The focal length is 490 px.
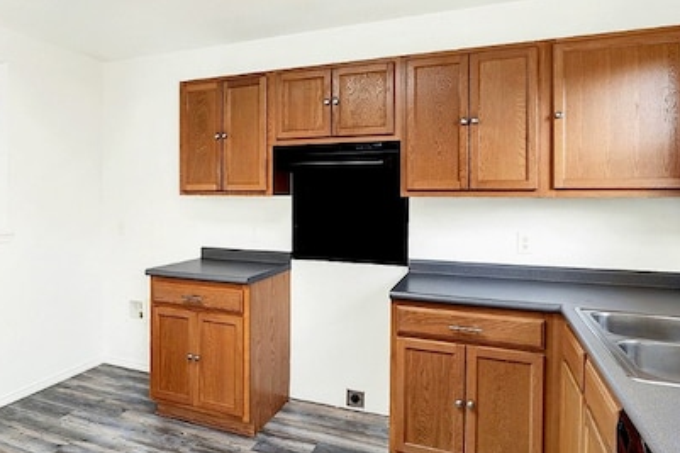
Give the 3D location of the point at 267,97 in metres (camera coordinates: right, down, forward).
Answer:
(-0.46, -0.79, 2.90)

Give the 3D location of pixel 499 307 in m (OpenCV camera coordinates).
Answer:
(0.70, 0.36, 2.34)

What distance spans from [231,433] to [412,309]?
1370 mm

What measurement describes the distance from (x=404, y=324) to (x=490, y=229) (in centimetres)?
85

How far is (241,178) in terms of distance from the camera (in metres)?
2.99

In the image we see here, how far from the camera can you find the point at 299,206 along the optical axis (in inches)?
127

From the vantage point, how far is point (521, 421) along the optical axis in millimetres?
2366

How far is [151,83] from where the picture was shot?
3.62 meters

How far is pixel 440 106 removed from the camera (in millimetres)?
2639

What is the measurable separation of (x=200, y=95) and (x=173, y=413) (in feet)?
6.69

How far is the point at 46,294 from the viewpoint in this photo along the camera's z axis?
339 centimetres

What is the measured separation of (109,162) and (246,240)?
1451mm

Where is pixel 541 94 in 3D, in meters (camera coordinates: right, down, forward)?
(0.97, -0.66, 2.50)

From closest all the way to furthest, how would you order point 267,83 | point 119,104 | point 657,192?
point 657,192, point 267,83, point 119,104

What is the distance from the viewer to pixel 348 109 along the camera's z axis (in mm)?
2773

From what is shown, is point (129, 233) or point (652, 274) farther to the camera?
point (129, 233)

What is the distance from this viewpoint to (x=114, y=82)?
3.74 meters

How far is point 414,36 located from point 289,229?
57.8 inches

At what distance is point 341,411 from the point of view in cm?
325

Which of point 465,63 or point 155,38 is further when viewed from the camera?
point 155,38

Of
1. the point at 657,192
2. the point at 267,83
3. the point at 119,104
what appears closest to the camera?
the point at 657,192

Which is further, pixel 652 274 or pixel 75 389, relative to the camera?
pixel 75 389

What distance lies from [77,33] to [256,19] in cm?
129
